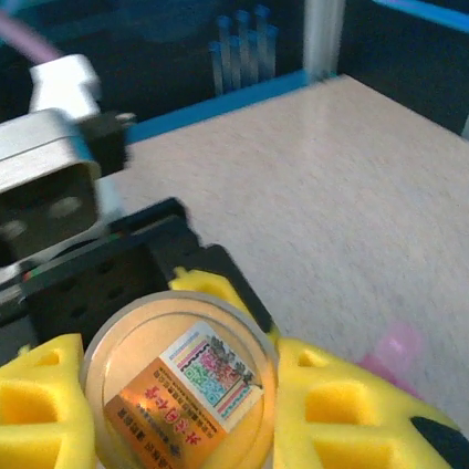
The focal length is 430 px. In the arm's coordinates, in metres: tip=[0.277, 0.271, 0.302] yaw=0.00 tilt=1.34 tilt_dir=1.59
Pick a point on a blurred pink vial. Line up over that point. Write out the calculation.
Blurred pink vial: at (393, 350)
Going straight down, the gripper lands at: (185, 368)
Offset right in the image ≈ 0.150 m
Offset up in the image ≈ 0.150 m
Image right, in the arm's axes = (cos(yaw), sin(yaw)) = (cos(0.00), sin(0.00)) = (1.000, 0.000)
Image up, in the arm's axes = (-sin(yaw), cos(yaw)) = (0.000, 1.000)
Move = offset right * image right + offset up * image up = 0.150 * (1.000, 0.000) + 0.150 * (0.000, 1.000) = (0.150, 0.150) m
Target = tip + move = (0.277, 0.271) + (0.150, 0.150) = (0.427, 0.421) m
Length of the move = sqrt(0.150^2 + 0.150^2) = 0.212 m
Lined up before the move (within 0.02 m)? 0.212 >= 0.02, so no
